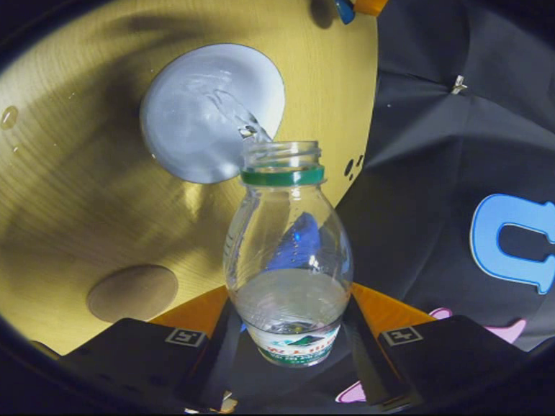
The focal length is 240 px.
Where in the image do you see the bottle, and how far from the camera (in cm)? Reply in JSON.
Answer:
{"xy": [287, 252], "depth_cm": 9.3}

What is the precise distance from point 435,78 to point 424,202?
377 millimetres

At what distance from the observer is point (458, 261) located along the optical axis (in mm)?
398

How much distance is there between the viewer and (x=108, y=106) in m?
0.091

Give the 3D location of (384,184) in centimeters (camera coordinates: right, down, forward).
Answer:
(29.8, -7.2, 58.3)

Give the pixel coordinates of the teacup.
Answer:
(196, 123)

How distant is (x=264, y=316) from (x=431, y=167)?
0.604 meters

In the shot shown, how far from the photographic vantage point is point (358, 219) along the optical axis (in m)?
0.608

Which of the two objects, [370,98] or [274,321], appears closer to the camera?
[274,321]

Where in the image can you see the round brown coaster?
[132, 293]

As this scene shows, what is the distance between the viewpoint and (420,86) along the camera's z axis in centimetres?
43.2

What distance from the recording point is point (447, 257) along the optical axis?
0.420 metres

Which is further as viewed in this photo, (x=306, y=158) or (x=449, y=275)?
(x=449, y=275)

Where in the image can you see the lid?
(343, 7)

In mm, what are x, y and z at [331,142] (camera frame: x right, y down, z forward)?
(99, -137, 399)

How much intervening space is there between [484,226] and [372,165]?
380mm

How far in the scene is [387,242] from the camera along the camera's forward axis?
533 millimetres

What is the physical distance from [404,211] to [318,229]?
1.735 ft

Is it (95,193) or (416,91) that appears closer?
(95,193)

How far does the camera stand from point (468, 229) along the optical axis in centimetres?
39.8

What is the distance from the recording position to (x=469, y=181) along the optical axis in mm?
420
